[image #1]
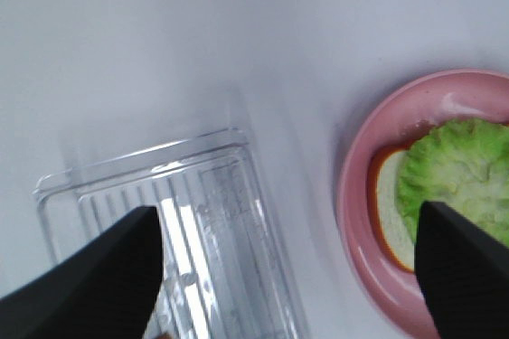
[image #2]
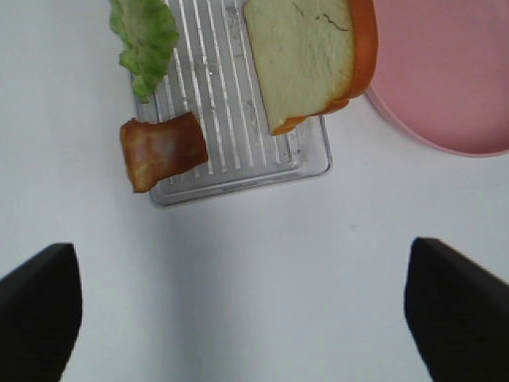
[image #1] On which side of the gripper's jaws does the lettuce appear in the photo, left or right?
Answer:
right
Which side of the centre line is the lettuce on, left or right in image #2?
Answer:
left
